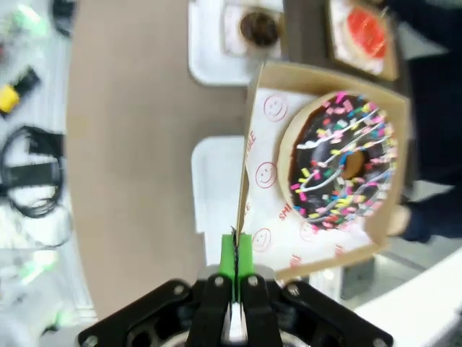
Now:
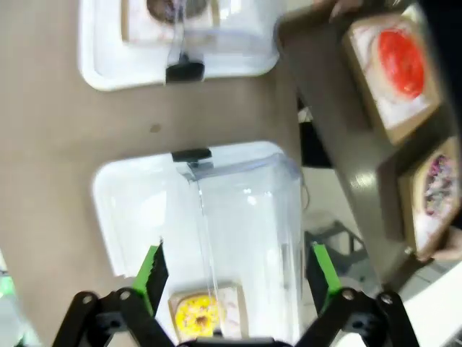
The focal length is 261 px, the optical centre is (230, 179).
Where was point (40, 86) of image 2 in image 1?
[144, 71]
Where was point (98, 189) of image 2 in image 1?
[195, 159]
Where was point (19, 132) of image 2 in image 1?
[119, 106]
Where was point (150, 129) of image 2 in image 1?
[235, 119]
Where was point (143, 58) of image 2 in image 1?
[234, 66]
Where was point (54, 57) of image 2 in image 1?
[158, 50]
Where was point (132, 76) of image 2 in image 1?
[228, 77]
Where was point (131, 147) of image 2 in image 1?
[220, 130]
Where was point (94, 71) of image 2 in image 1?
[199, 68]
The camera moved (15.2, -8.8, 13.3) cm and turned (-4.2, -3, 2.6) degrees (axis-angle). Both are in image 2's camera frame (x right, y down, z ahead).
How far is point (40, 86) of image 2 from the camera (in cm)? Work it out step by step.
In image 1: (144, 71)
Lens distortion: too large to triangulate
Depth by eye: about 32.3 cm
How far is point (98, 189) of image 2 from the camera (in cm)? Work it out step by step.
In image 1: (195, 159)
Lens distortion: too large to triangulate
Depth by eye: about 35.0 cm
